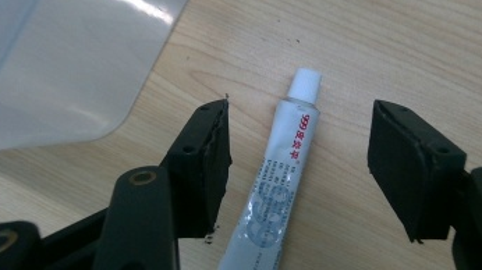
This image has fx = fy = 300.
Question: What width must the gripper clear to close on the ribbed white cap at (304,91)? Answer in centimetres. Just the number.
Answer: 1.3

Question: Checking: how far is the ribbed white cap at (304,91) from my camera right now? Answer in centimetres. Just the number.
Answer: 15.1

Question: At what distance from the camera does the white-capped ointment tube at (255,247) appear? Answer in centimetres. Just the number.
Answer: 14.6

